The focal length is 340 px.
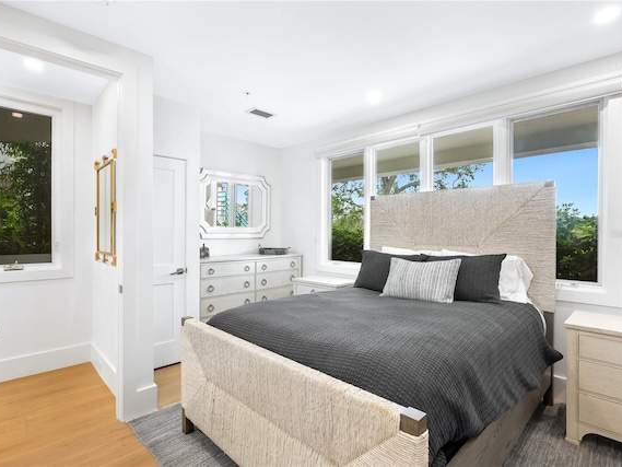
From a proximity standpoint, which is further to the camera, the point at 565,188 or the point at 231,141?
the point at 231,141

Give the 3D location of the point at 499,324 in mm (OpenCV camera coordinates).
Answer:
(1052, 508, 1940)

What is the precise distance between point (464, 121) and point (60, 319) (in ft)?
13.4

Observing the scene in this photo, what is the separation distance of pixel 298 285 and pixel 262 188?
151 centimetres

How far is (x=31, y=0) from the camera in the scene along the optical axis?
180cm

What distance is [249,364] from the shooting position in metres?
1.58

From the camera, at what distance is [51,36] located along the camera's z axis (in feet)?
6.48

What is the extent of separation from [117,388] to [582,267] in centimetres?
350

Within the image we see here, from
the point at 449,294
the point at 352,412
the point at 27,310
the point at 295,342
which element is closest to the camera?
the point at 352,412

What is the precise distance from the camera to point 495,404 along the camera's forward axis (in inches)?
59.7

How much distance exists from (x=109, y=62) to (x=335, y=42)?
1.48m

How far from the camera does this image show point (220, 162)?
424 cm

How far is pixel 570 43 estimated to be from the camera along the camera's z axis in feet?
7.52

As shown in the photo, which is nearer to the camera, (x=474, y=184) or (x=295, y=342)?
(x=295, y=342)

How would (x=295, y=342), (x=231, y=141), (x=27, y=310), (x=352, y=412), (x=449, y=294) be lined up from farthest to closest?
1. (x=231, y=141)
2. (x=27, y=310)
3. (x=449, y=294)
4. (x=295, y=342)
5. (x=352, y=412)

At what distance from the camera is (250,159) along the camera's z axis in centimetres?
455

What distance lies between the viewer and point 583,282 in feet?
8.68

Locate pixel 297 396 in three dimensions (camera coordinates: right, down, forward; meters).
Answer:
(-0.05, 0.65, 1.35)

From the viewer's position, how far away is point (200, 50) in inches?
92.1

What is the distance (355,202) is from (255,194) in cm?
139

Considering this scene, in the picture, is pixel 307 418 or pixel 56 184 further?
pixel 56 184

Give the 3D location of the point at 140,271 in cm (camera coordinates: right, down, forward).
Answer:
(-118, 26, 231)

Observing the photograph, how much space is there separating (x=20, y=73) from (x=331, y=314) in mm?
2957
